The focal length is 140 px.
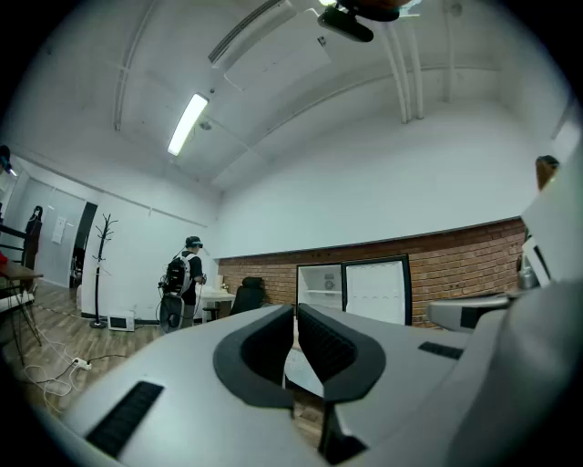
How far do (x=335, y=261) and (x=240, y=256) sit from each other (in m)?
1.637

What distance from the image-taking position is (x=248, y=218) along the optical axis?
240.6 centimetres

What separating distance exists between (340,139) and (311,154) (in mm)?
459

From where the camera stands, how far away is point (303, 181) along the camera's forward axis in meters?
1.826

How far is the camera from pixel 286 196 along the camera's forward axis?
1.950m

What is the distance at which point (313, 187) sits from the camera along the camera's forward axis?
1.695m

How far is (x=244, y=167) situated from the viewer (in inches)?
104.86

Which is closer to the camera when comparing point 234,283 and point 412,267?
point 412,267

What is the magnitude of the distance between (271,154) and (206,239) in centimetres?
240.8

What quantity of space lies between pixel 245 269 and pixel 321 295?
159.3 centimetres

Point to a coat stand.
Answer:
(97, 275)

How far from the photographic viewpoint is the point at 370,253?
1.266m

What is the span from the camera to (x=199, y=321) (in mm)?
2465

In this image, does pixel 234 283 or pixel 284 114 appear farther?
pixel 234 283

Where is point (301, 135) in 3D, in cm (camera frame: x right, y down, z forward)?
(12.4, -160.3, 193.2)

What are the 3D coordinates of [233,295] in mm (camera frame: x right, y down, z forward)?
(-1124, 1133, 2357)

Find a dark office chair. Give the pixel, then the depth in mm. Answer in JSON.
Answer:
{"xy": [248, 295], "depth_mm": 1893}

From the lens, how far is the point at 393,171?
1.141 m

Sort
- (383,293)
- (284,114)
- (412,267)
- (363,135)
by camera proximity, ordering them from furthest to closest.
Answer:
(284,114) > (363,135) > (412,267) > (383,293)
